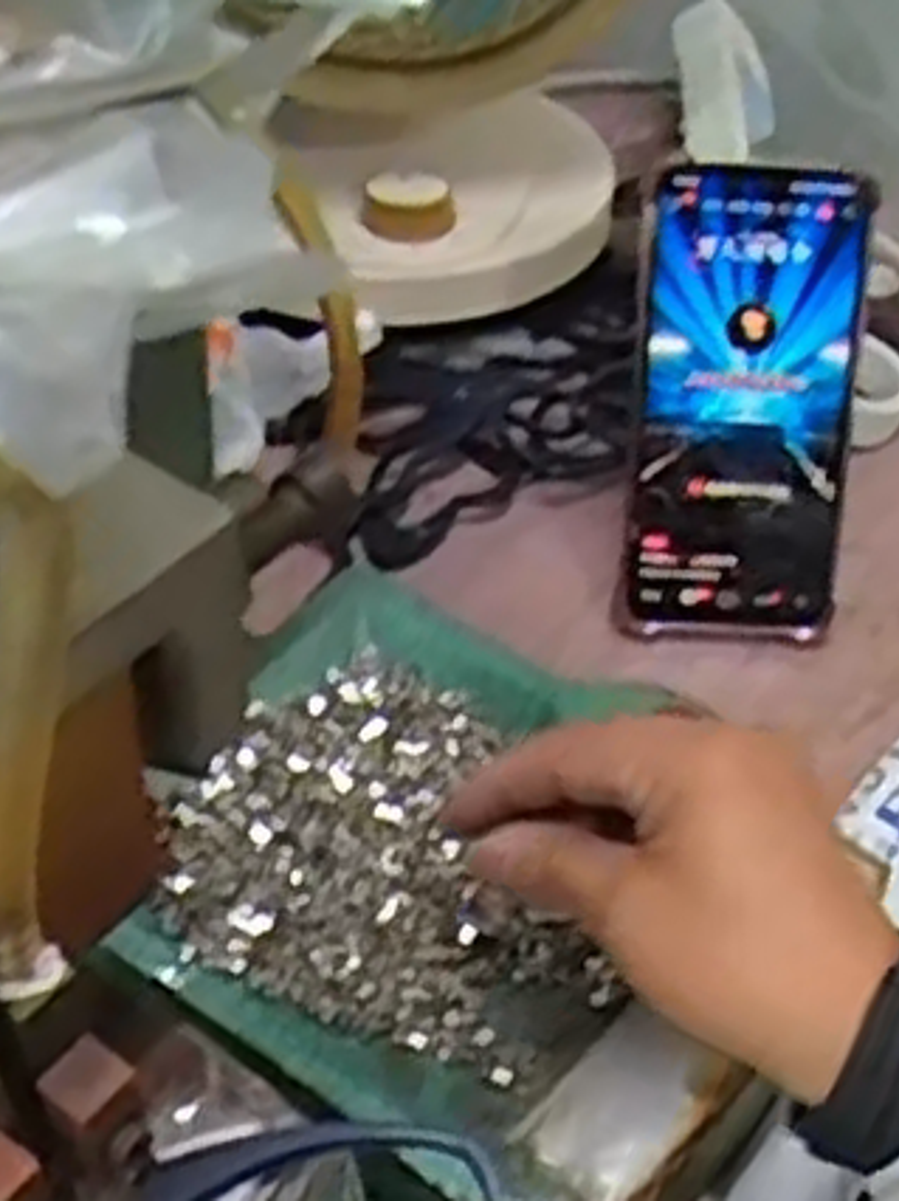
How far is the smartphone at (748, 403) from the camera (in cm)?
60.6
